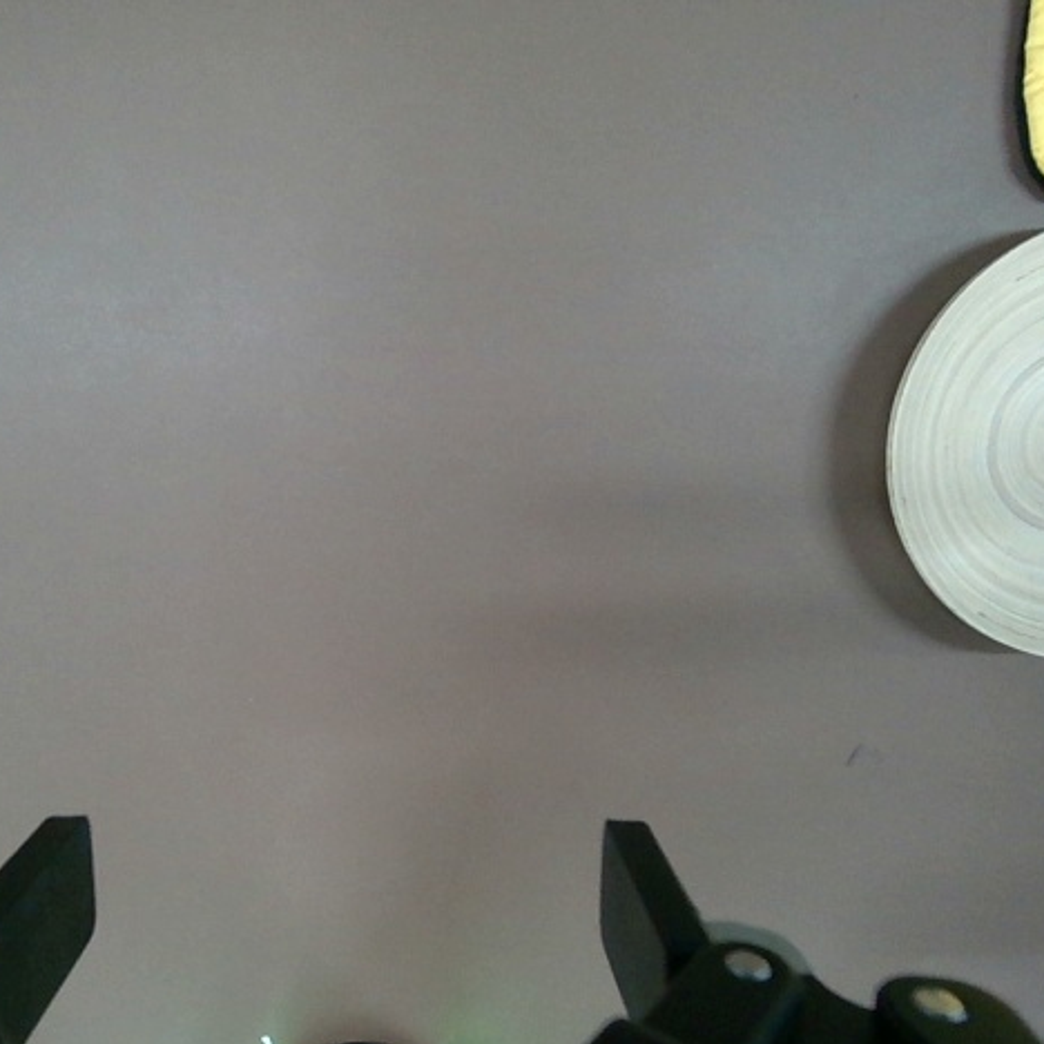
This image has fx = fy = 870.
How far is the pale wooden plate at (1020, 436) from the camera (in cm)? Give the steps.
Physical size ≈ 25.6 cm
Edge pixels: (997, 259), (997, 641)
Size in the image = 641 - 259 = 382 px
Depth = focal length * physical size / size in the image = 870 * 25.6 / 382 = 58.3 cm
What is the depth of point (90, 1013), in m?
0.699
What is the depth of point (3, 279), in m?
0.598
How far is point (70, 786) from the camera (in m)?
0.664
